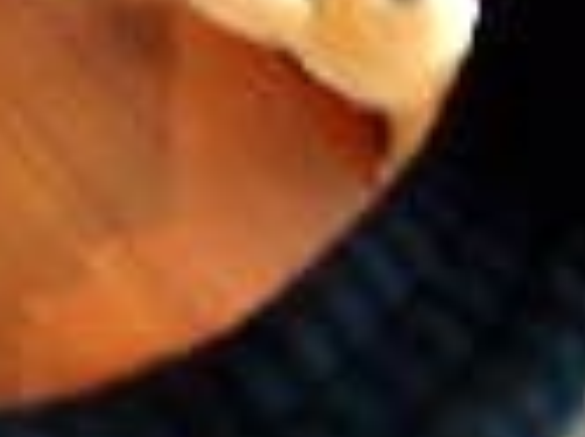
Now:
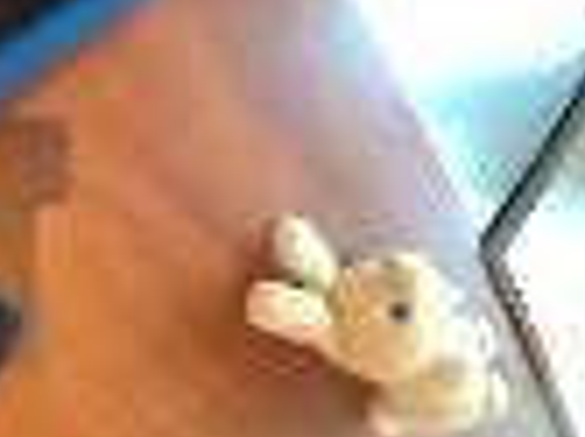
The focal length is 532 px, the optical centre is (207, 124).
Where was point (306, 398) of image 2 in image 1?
[285, 134]
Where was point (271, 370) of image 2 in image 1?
[236, 92]
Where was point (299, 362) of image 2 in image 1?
[271, 81]
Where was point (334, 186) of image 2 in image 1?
out of view
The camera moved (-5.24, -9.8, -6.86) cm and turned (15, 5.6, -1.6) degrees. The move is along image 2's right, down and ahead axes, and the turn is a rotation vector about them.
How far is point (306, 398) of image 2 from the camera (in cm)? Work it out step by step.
Same point in image 1: (285, 134)
Lens distortion: too large to triangulate
Depth ≈ 29.7 cm
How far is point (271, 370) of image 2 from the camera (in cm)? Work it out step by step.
Same point in image 1: (236, 92)
Lens distortion: too large to triangulate
Depth ≈ 29.1 cm
